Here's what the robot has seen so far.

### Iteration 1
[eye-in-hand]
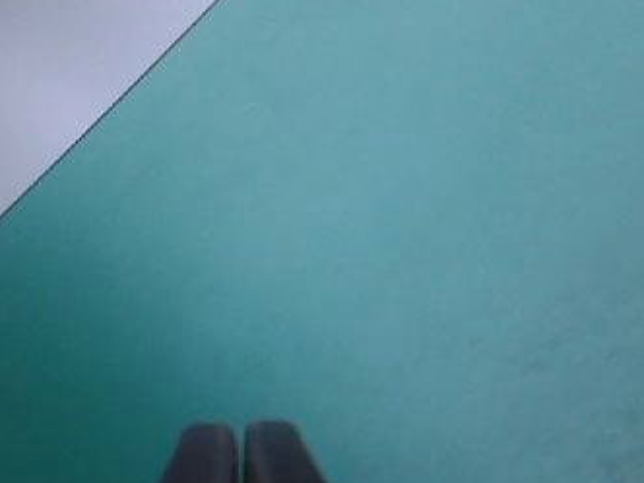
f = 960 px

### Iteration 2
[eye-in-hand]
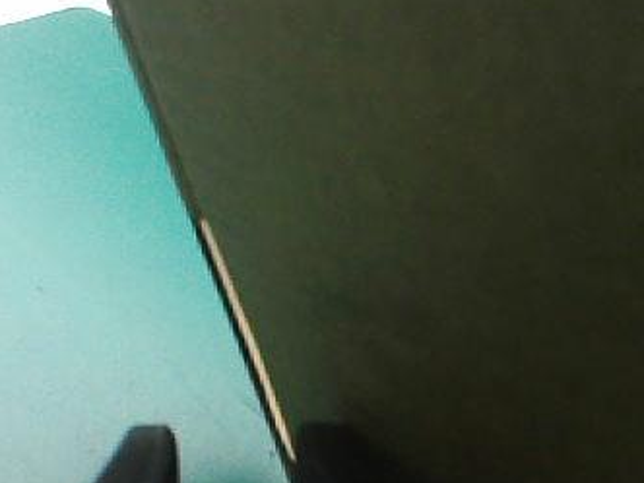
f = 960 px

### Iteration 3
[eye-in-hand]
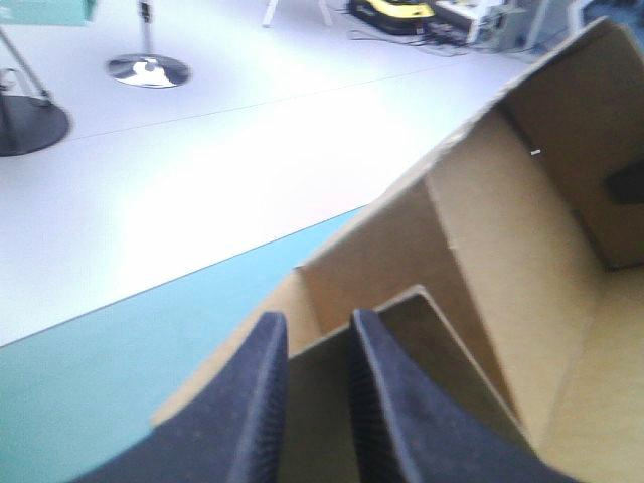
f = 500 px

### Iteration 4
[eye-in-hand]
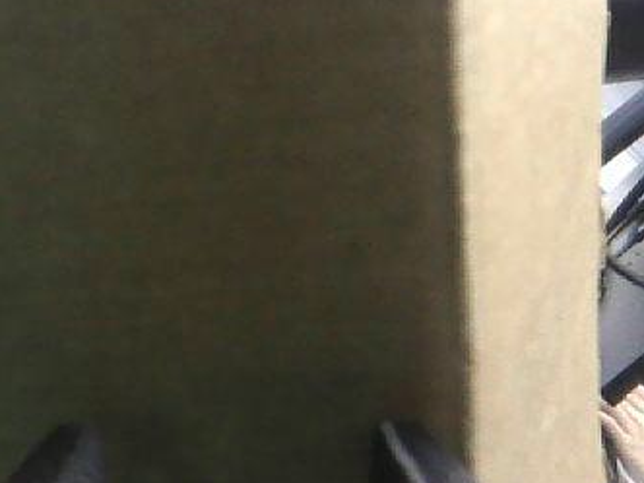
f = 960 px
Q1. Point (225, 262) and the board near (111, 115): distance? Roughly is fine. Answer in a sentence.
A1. They're about 2 centimeters apart.

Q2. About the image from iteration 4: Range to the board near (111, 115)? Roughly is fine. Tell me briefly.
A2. 10 centimeters or so.

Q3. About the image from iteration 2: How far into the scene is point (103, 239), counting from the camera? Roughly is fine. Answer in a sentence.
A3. I'd say 65 centimeters.

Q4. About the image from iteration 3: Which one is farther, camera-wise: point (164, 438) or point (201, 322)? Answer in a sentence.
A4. That's point (201, 322).

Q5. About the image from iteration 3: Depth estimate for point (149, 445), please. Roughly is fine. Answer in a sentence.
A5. That's 7 centimeters.

